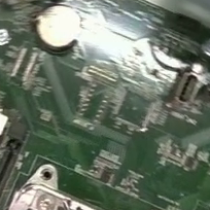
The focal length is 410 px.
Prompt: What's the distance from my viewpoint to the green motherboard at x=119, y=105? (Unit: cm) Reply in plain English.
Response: The green motherboard at x=119, y=105 has a depth from the camera of 20.1 cm.

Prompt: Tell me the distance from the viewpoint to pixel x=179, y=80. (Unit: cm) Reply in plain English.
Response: In camera coordinates, pixel x=179, y=80 has a depth of 19.7 cm.

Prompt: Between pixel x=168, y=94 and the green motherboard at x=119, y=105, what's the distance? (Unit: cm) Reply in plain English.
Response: distance from pixel x=168, y=94 to the green motherboard at x=119, y=105 is roughly 2.4 cm

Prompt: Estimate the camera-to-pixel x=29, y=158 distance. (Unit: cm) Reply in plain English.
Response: The distance from the camera to pixel x=29, y=158 is 19.1 cm.

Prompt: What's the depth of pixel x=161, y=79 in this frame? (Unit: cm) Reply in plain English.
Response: The z-distance from the camera to pixel x=161, y=79 is 20.6 cm.

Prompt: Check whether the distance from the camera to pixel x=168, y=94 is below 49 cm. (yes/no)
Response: Yes.

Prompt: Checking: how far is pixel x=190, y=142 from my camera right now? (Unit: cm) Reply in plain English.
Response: From the viewpoint of this photo, pixel x=190, y=142 is 20.4 cm away.

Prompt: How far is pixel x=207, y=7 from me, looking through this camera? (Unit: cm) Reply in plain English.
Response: Pixel x=207, y=7 is at a depth of 22.9 cm.

